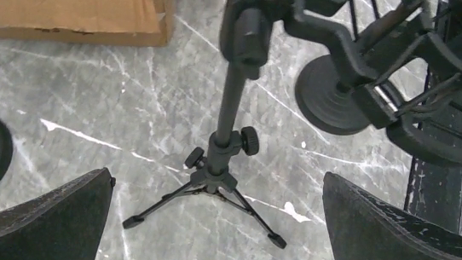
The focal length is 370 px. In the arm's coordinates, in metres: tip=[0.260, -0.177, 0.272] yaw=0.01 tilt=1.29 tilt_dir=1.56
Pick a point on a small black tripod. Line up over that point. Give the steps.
Small black tripod: at (245, 26)
Spot straight below the gripper: (207, 250)
Error right in the picture ~ 0.007 m
Error up in the picture ~ 0.038 m
Picture right, in the arm's axes = (cos(yaw), sin(yaw)) = (cos(0.01), sin(0.01)) = (1.000, 0.010)
Picture up, in the arm's axes = (-sin(yaw), cos(yaw)) = (-0.010, 1.000)
Move = error right * picture right + error up * picture up = 0.007 * (1.000, 0.010) + 0.038 * (-0.010, 1.000) = (0.007, 0.038) m
Target = tip + move = (0.260, -0.177) + (0.007, 0.038) = (0.267, -0.139) m
Length of the move = sqrt(0.007**2 + 0.038**2) = 0.039 m
Lined up to begin with (within 0.02 m)? 0.039 >= 0.02, so no
